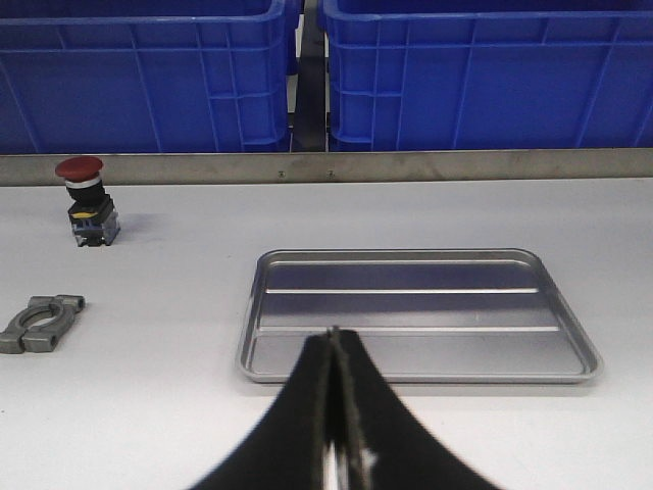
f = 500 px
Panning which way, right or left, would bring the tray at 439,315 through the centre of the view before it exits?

Right

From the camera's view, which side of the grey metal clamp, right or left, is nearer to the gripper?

Right

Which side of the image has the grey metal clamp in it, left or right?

Left

